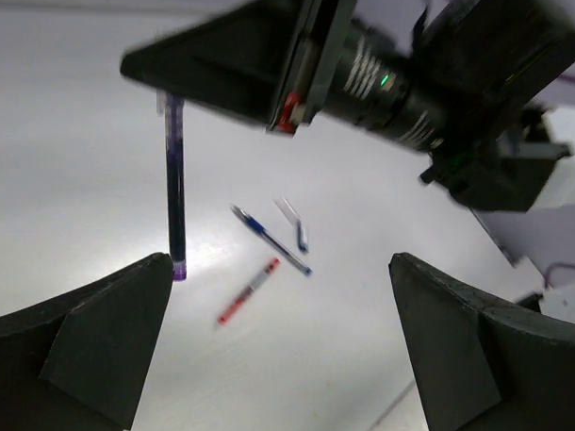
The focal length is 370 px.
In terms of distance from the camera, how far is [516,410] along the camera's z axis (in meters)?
0.068

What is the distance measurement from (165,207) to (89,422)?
1.257 feet

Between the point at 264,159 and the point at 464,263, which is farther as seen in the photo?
the point at 464,263

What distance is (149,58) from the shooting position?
19.2 centimetres

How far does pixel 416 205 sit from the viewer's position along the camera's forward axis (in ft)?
2.255

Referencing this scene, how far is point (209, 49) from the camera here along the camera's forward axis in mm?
198

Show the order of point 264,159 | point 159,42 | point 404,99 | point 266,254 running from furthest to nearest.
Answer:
point 264,159
point 266,254
point 404,99
point 159,42

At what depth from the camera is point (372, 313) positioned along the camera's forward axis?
1.689 ft

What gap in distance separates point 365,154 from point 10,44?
554mm

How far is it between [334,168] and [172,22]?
0.376 metres

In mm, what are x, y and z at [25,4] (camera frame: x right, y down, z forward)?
(-365, -295, 522)

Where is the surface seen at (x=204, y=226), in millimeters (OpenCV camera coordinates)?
(-105, 14, 467)

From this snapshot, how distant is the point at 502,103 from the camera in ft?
0.726

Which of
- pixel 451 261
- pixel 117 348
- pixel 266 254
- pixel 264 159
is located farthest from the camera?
pixel 451 261

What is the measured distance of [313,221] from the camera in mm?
552

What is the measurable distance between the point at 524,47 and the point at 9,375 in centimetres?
24.6

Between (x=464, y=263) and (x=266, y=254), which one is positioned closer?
(x=266, y=254)

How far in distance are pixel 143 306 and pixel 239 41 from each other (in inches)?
5.80

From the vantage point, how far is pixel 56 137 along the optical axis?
0.440 m

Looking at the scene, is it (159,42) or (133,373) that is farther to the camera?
(159,42)

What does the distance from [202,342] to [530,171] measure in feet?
1.121

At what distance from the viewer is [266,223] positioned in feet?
1.680

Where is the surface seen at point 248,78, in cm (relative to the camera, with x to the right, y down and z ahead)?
(-2.2, -7.6, 20.7)
